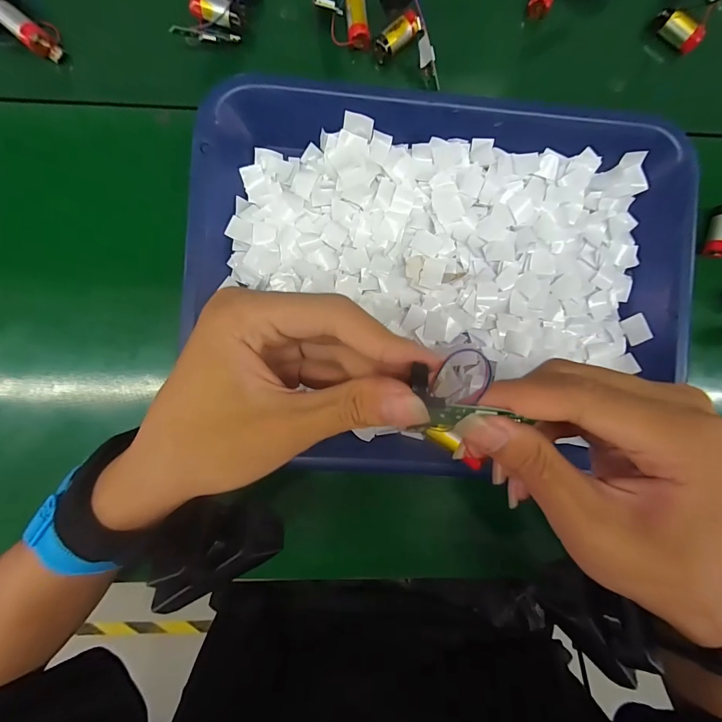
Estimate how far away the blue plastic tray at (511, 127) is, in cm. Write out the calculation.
Opposite edges: (182, 273), (693, 273)
Physical size ≈ 35.2 cm
Apparent size = 693 - 182 = 511 px
Focal length ≈ 370 px
Distance = focal length × physical size / apparent size = 370 × 35.2 / 511 = 25.5 cm
